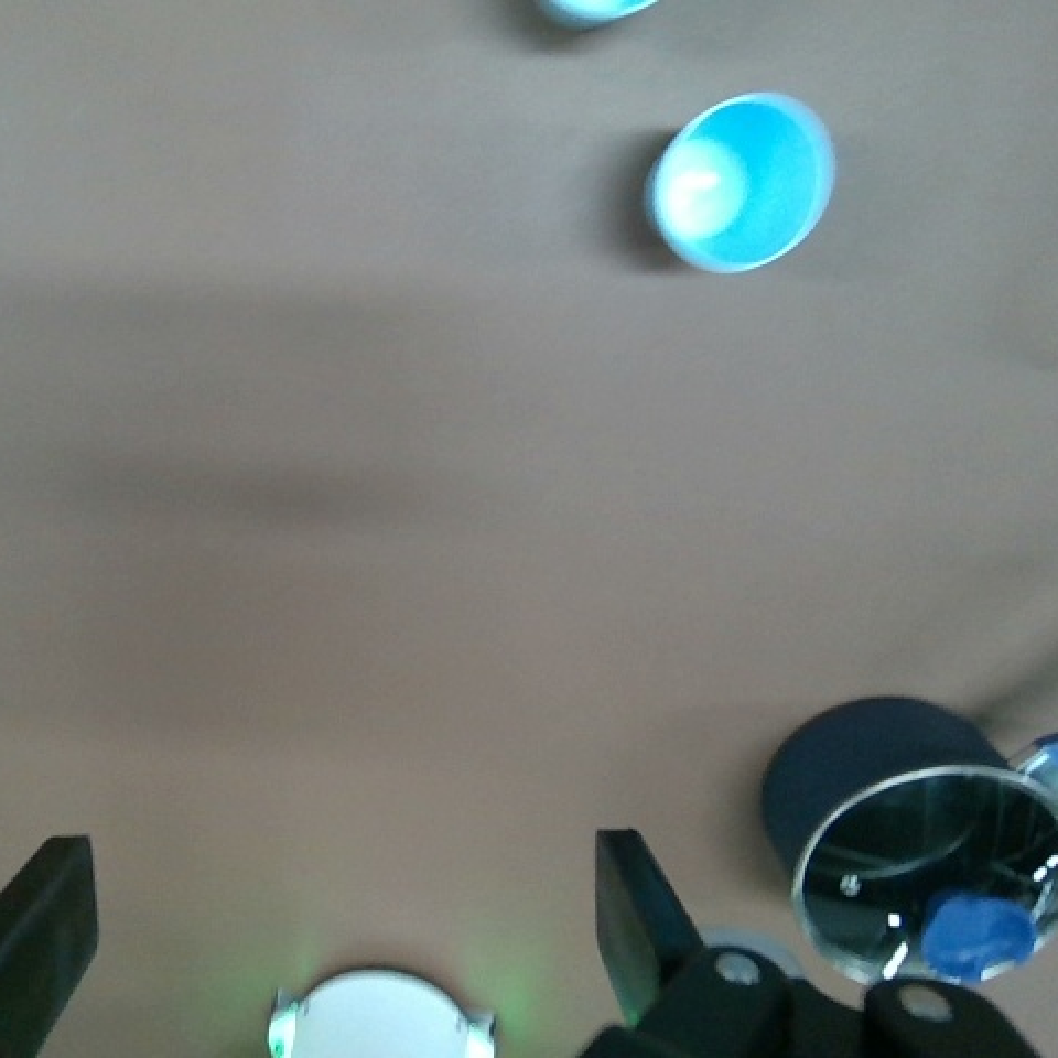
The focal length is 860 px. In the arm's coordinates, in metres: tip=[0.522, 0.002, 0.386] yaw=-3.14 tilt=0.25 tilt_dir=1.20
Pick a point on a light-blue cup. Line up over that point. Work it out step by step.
Light-blue cup: at (739, 186)
Where the gripper would land: (439, 410)
Error right in the picture: about 0.164 m
Error up in the picture: about 0.129 m
Picture right, in the arm's axes = (cos(yaw), sin(yaw)) = (cos(-3.14), sin(-3.14)) = (-1.000, -0.002)
Picture up, in the arm's axes = (-sin(yaw), cos(yaw)) = (0.002, -1.000)
Move = error right * picture right + error up * picture up = 0.164 * (-1.000, -0.002) + 0.129 * (0.002, -1.000) = (-0.164, -0.129) m
Target = tip + move = (0.522, 0.002) + (-0.164, -0.129) = (0.358, -0.127) m
Distance to move = sqrt((-0.164)^2 + (-0.129)^2) = 0.209 m
Lined up before moving (within 0.02 m)? 0.209 >= 0.02, so no
